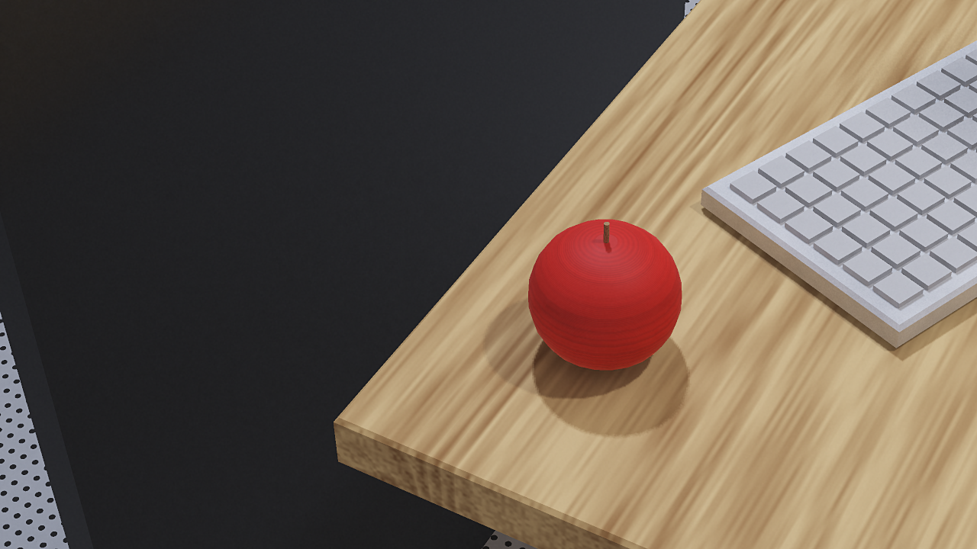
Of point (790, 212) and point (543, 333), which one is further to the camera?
point (790, 212)

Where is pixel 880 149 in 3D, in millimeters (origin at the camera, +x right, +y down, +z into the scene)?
(196, -63, 877)

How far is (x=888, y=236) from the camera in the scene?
0.83m

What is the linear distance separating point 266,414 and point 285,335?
0.05m

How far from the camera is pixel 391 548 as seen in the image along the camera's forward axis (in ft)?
4.32

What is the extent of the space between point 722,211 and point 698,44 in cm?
15.3

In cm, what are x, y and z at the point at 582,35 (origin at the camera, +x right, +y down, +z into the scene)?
(7.0, -17.9, 131.4)

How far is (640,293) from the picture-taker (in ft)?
2.46

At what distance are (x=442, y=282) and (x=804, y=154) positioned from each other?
0.42m

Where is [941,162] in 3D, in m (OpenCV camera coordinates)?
(0.224, -0.056, 0.868)

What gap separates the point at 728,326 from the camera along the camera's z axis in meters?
0.81

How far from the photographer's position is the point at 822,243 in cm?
82.5

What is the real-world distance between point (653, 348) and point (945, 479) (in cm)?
13.5

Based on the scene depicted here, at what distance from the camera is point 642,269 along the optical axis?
2.473 feet

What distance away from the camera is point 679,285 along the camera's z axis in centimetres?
77.2

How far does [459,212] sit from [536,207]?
1.158 ft

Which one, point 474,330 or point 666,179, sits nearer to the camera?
point 474,330

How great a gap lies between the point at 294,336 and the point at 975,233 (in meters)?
0.43

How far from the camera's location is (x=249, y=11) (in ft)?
3.00

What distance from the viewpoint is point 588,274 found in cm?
75.1
